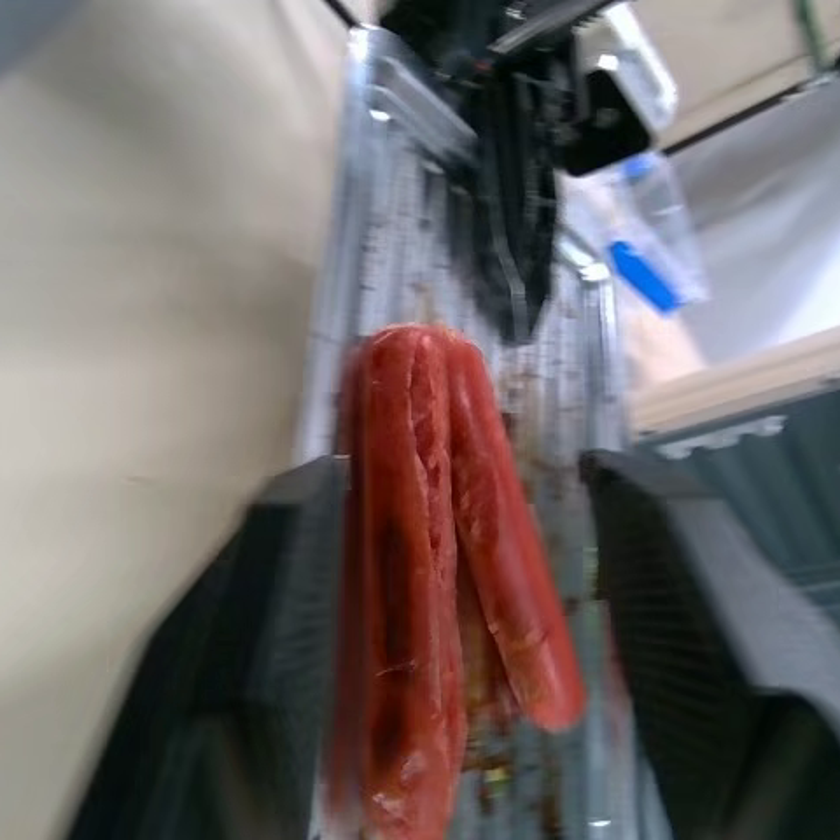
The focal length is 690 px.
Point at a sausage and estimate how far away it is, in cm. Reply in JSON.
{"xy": [499, 538], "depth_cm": 13.0}
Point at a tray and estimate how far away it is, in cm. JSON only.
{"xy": [401, 231], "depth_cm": 16.6}
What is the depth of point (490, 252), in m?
0.188
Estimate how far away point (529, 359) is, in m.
0.208
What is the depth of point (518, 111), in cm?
19.3
